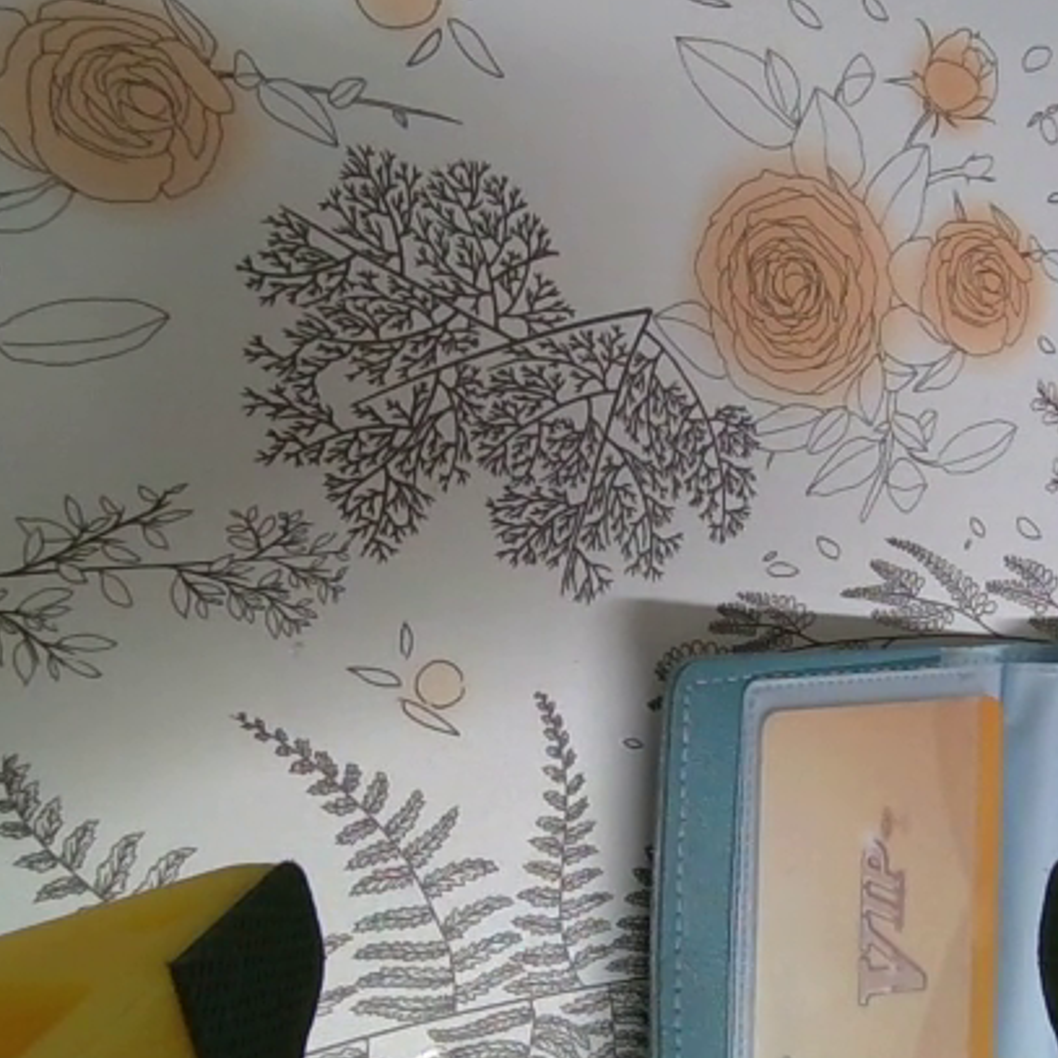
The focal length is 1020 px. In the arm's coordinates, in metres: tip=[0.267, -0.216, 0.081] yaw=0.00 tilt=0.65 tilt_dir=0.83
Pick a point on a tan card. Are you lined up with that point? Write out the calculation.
Tan card: pixel (872, 926)
Spot straight below the gripper: (474, 769)
Error right in the picture: about 0.065 m
Error up in the picture: about -0.033 m
Picture right, in the arm's axes = (cos(yaw), sin(yaw)) = (cos(0.00), sin(0.00)) = (1.000, 0.000)
Picture up, in the arm's axes = (-sin(yaw), cos(yaw)) = (0.000, 1.000)
Move = error right * picture right + error up * picture up = 0.065 * (1.000, 0.000) + (-0.033) * (0.000, 1.000) = (0.065, -0.033) m
Goal = tip + move = (0.267, -0.216) + (0.065, -0.033) = (0.332, -0.249) m
Length of the move = sqrt(0.065^2 + (-0.033)^2) = 0.073 m
Lined up (within 0.02 m)? 0.073 >= 0.02, so no
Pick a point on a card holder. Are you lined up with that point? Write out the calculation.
Card holder: pixel (963, 874)
Spot straight below the gripper: (474, 769)
Error right in the picture: about 0.085 m
Error up in the picture: about -0.027 m
Picture right, in the arm's axes = (cos(yaw), sin(yaw)) = (cos(0.00), sin(0.00)) = (1.000, 0.000)
Picture up, in the arm's axes = (-sin(yaw), cos(yaw)) = (0.000, 1.000)
Move = error right * picture right + error up * picture up = 0.085 * (1.000, 0.000) + (-0.027) * (0.000, 1.000) = (0.085, -0.027) m
Goal = tip + move = (0.267, -0.216) + (0.085, -0.027) = (0.352, -0.243) m
Length of the move = sqrt(0.085^2 + (-0.027)^2) = 0.089 m
Lined up (within 0.02 m)? 0.089 >= 0.02, so no
